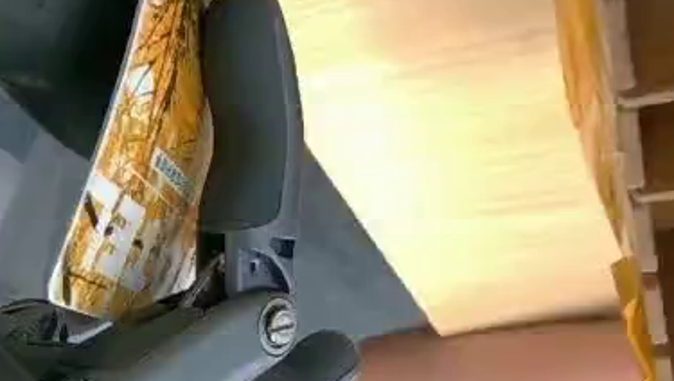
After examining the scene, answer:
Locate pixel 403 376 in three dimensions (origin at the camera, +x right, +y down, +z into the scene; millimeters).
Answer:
(46, 138, 599)

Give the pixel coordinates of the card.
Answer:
(162, 74)

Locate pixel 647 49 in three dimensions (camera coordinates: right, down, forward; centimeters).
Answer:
(6.1, -2.8, 16.8)

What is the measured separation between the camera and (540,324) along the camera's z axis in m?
0.576

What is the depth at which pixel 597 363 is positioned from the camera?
21.98 inches

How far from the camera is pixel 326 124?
0.337 m

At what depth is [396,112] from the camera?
331 millimetres

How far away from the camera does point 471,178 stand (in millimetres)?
386

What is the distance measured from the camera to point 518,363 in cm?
57.1

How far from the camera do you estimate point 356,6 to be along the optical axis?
0.273 metres

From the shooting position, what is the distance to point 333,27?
0.927 feet
